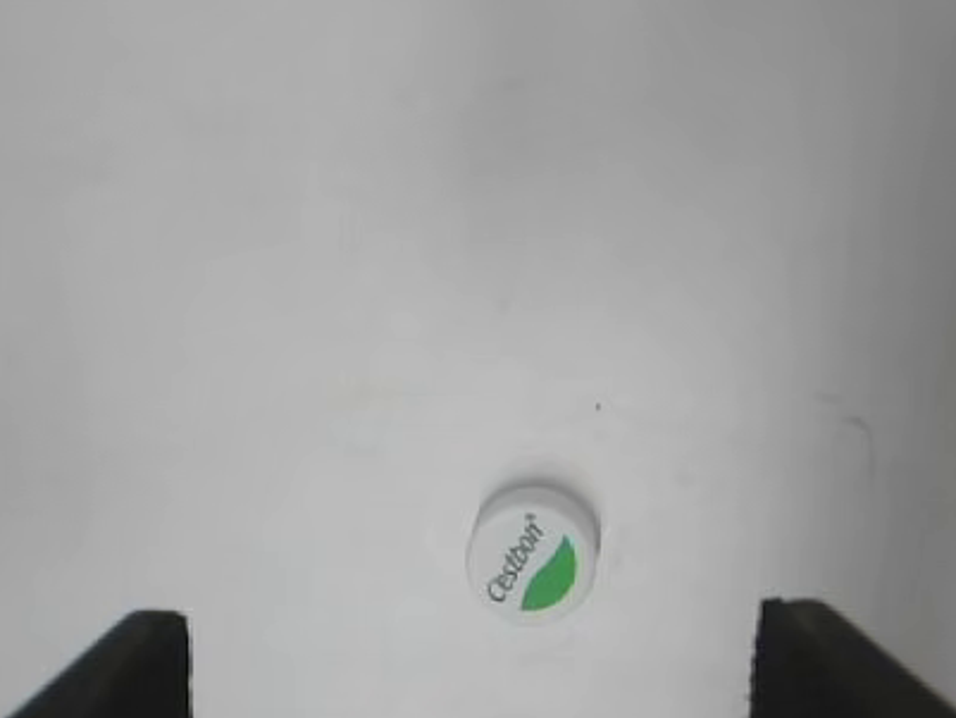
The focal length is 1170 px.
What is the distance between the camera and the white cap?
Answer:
28.0 centimetres, roughly.
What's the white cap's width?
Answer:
I'd estimate 3.0 centimetres.
